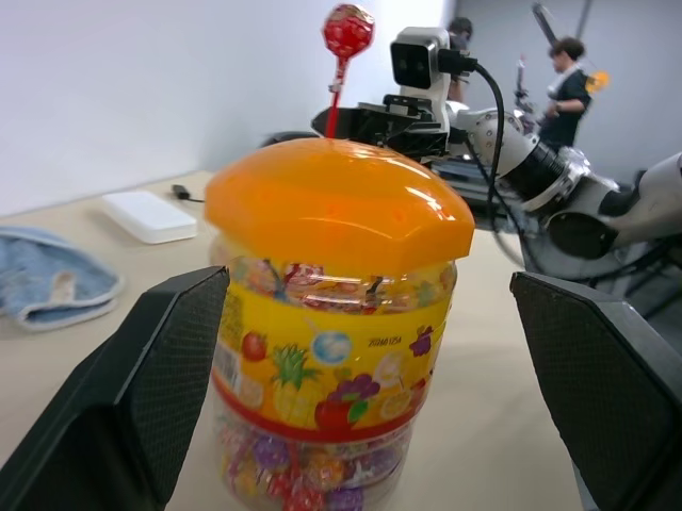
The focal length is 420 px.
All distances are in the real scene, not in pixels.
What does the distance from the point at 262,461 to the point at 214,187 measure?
0.459 feet

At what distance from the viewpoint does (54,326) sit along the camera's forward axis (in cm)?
35.6

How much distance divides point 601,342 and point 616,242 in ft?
1.318

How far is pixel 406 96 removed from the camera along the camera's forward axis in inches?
14.81

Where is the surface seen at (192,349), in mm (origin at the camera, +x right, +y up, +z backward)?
(-27, -17, -78)

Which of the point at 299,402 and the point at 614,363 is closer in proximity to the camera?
the point at 614,363

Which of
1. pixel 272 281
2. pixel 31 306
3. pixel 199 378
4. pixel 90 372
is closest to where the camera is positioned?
pixel 90 372

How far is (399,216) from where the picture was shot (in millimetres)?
169

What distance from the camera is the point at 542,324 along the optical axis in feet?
0.293

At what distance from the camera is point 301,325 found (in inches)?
6.95

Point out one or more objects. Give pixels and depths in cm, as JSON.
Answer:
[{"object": "standing lollipop", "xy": [347, 30], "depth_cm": 23.8}]

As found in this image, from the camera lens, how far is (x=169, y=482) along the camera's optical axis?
0.230 feet

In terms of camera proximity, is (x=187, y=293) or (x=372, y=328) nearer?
(x=187, y=293)

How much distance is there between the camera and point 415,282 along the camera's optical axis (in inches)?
7.31

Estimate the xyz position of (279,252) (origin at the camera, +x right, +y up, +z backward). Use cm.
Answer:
(-2.4, 0.1, -17.0)

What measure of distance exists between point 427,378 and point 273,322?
0.314ft

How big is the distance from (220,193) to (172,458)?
13.1 centimetres

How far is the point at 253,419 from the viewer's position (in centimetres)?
20.2
